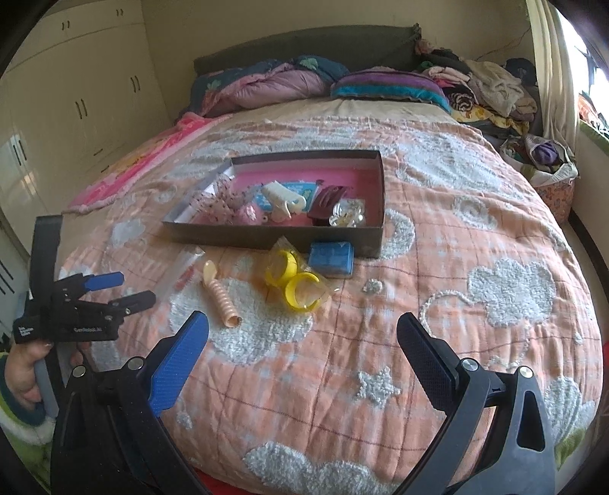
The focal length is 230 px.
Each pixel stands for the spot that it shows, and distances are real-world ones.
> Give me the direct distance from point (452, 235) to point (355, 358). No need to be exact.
19 cm
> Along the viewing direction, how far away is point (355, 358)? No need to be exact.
17 cm
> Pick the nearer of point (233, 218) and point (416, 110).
point (233, 218)
